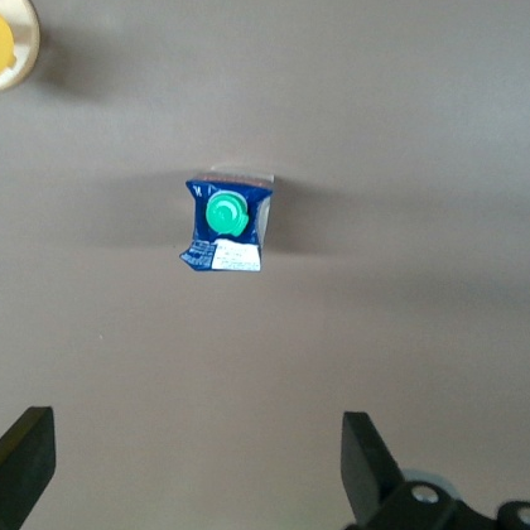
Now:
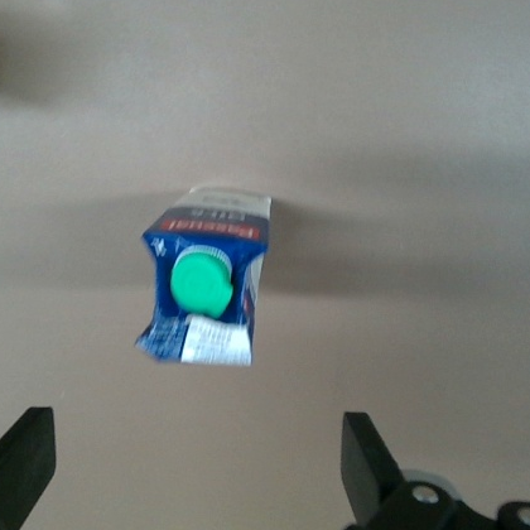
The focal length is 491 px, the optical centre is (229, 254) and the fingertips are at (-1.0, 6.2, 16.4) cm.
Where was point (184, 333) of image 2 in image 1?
[214, 250]
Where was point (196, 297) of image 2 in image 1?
[223, 224]
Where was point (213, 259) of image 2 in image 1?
[235, 198]
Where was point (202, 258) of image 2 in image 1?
[227, 197]
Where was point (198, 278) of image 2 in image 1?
[225, 211]
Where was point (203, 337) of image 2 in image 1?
[227, 253]
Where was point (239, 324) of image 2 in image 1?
[252, 245]
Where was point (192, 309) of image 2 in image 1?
[220, 233]
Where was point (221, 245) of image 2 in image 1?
[240, 190]
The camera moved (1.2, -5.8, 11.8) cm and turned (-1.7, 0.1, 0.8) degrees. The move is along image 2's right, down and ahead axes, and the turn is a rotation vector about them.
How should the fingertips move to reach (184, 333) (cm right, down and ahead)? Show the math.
Match in image 1: (214, 250)
Lens distortion: small
With the camera's turn undone = (214, 250) rotated by (1.7, -0.1, -0.8) degrees = (213, 236)
Shift in y = 236 - 333 = -97 px
Pixels from centre = 236 - 254 = -18 px
Depth = (focal length * move down - pixels from centre * move ahead) / shift = (491 * (-5.8) - (-18) * 11.8) / (-97) = (-2847.8 - (-212.4)) / (-97) = -2635.4 / (-97) = 27.2 cm
Right of the camera = (x - centre x) * depth / focal length = (184 - 229) * 27.2 / 491 = -2.5 cm
Down from the camera = (y - centre y) * depth / focal length = (333 - 254) * 27.2 / 491 = 4.4 cm
From the fingertips = (right, down, depth) - fingertips = (-2.5, 4.4, 27.2) - (-1.0, 6.2, 16.4) = (-1.5, -1.8, 10.8) cm
Between the fingers? no
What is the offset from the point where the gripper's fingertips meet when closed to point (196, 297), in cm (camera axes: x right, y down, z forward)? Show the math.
Match in image 1: (223, 224)
Lens distortion: small
With the camera's turn undone = (223, 224) rotated by (1.7, -0.1, -0.8) degrees = (222, 209)
Shift in y = 209 - 297 = -88 px
Pixels from centre = 209 - 254 = -45 px
Depth = (focal length * move down - pixels from centre * move ahead) / shift = (491 * (-5.8) - (-45) * 11.8) / (-88) = (-2847.8 - (-531)) / (-88) = -2316.8 / (-88) = 26.3 cm
Right of the camera = (x - centre x) * depth / focal length = (196 - 229) * 26.3 / 491 = -1.8 cm
Down from the camera = (y - centre y) * depth / focal length = (297 - 254) * 26.3 / 491 = 2.3 cm
From the fingertips = (right, down, depth) - fingertips = (-1.8, 2.3, 26.3) - (-1.0, 6.2, 16.4) = (-0.8, -3.9, 9.9) cm
Between the fingers? no
